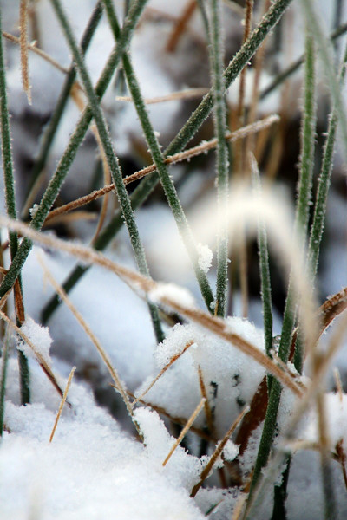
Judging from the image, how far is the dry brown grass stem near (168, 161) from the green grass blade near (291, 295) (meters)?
0.047 meters.

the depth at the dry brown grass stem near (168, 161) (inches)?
6.9 inches.

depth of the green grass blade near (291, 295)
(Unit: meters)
0.164 meters.

